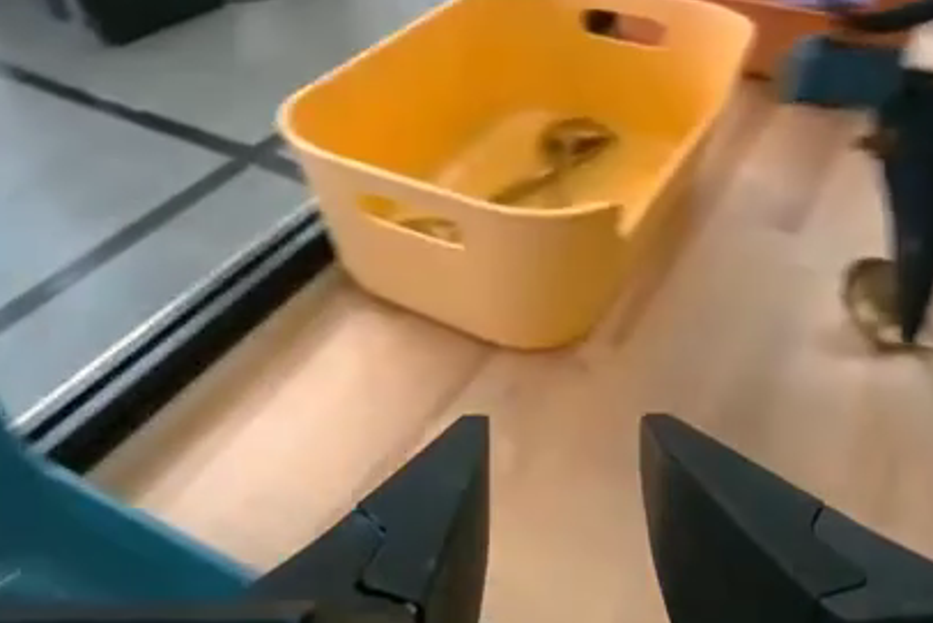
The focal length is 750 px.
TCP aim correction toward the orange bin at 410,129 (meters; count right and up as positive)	[-0.06, 0.02]
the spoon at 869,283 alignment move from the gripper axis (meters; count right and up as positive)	[0.14, -0.03]
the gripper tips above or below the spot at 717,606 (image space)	above
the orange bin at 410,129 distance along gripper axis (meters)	0.29
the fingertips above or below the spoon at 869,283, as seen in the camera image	below
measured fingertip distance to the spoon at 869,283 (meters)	0.24
